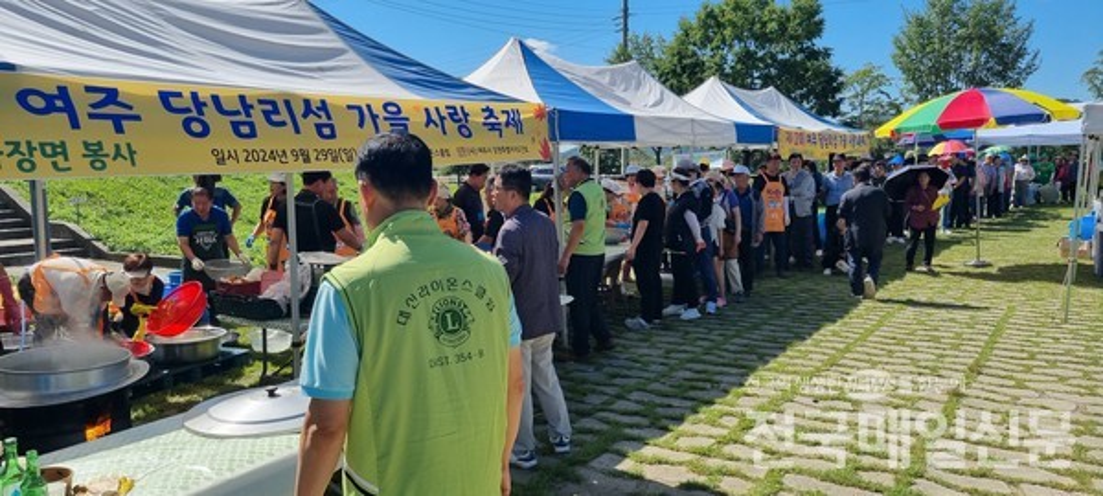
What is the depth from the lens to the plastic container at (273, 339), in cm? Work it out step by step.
Edge pixels: (250, 339), (291, 341)
True size across the line of sight ≈ 34.7 cm
Size in the image = √((291 - 250)² + (341 - 339)²) = 41 px
Focal length ≈ 730 px
Depth = focal length · true size / size in the image = 730 · 34.7 / 41 = 617.8 cm
